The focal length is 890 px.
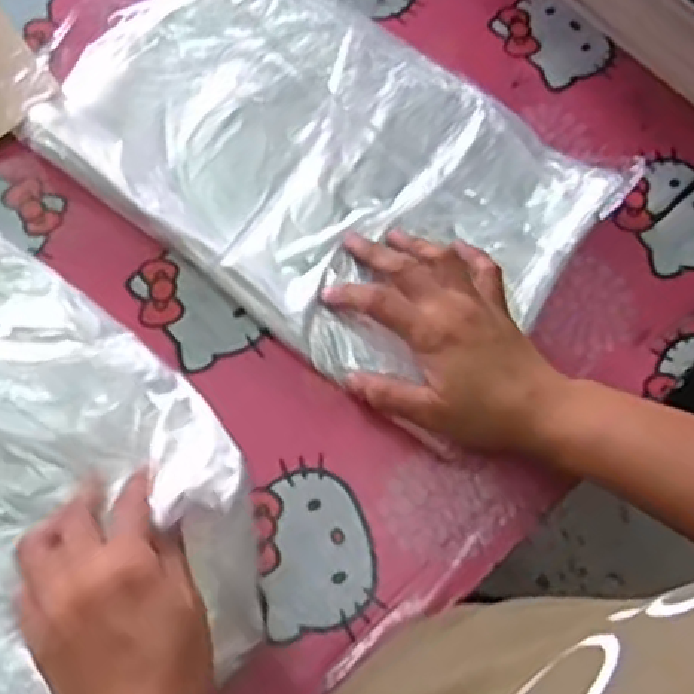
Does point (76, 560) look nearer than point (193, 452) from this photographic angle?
Yes

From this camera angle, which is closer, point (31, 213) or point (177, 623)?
point (177, 623)

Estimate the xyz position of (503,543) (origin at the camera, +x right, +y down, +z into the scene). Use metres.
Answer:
(0.081, 0.102, 0.506)

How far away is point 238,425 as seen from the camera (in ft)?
1.671

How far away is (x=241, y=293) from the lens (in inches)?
20.45

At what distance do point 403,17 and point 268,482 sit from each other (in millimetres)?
341

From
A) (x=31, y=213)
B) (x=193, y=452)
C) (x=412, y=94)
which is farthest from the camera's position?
(x=412, y=94)

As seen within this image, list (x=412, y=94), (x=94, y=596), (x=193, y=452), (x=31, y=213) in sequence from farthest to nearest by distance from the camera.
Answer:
(x=412, y=94) → (x=31, y=213) → (x=193, y=452) → (x=94, y=596)

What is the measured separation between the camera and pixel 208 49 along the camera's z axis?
578 mm

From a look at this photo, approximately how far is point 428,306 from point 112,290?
0.609 feet

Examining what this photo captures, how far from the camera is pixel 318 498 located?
0.501 m

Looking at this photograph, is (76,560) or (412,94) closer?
(76,560)

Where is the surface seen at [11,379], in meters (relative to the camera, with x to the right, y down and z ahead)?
(-0.180, 0.017, 0.465)

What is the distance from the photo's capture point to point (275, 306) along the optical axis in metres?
0.517

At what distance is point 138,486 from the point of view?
1.442 ft

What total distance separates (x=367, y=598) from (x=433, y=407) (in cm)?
10.4

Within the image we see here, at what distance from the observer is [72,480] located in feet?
1.536

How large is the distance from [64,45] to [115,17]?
44mm

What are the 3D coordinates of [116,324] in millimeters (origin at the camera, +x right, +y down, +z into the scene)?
(-133, -13, 504)

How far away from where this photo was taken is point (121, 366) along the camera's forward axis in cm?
48.8

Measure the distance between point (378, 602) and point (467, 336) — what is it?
146mm

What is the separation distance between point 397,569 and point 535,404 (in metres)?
0.113

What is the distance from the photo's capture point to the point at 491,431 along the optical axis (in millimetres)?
482
